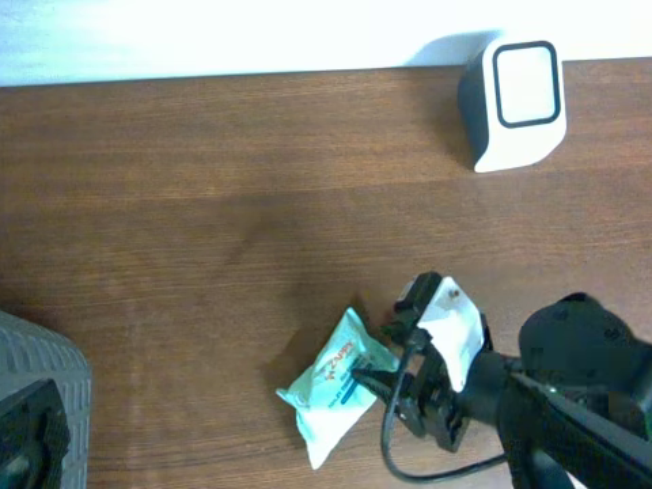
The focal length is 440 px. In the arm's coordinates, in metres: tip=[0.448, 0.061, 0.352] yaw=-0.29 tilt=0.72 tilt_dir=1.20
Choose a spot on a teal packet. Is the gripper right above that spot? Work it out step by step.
Teal packet: at (326, 395)
Where the gripper would land: (256, 371)
Offset right in the picture ≈ 0.067 m
Offset up in the picture ≈ -0.022 m
Picture right, in the arm's axes = (cos(yaw), sin(yaw)) = (cos(-0.29), sin(-0.29)) = (0.958, -0.286)
Picture up, in the arm's axes = (-sin(yaw), cos(yaw)) = (0.286, 0.958)
Move = offset right × picture right + offset up × picture up = 0.067 × (0.958, -0.286) + (-0.022) × (0.286, 0.958) = (0.058, -0.040) m
Target = tip + move = (0.448, 0.061) + (0.058, -0.040) = (0.506, 0.021) m
Distance to move = √(0.058² + (-0.040)²) = 0.070 m
Lined up (within 0.02 m)? 0.070 ≥ 0.02, so no
